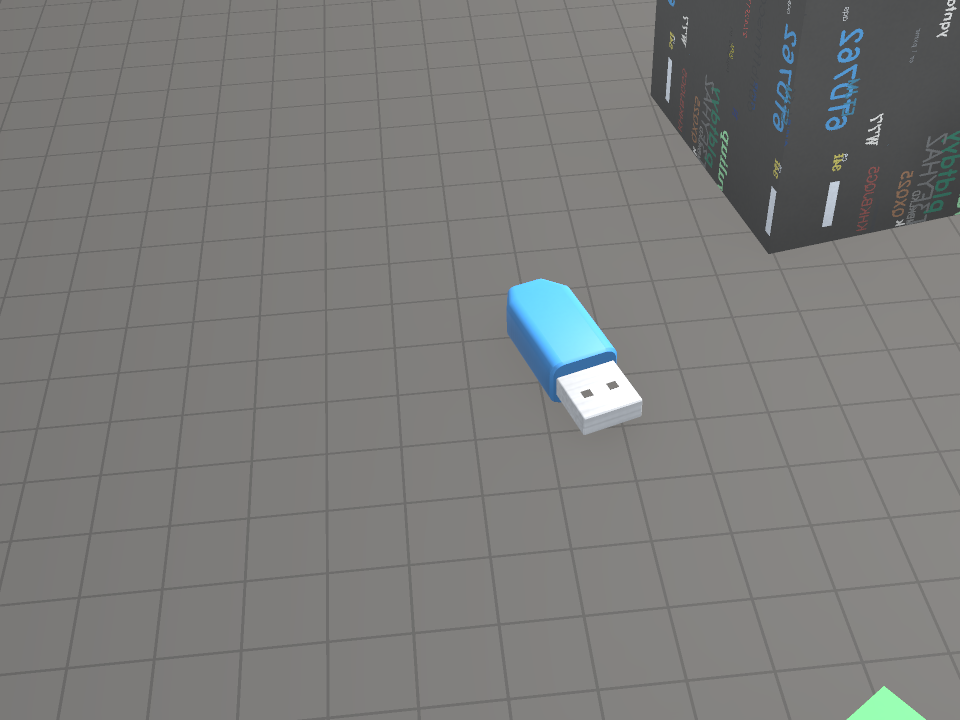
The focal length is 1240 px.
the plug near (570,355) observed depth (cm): 23.3
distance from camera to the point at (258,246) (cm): 27.8
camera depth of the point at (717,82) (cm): 27.6
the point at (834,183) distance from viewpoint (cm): 26.0
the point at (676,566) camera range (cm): 20.9
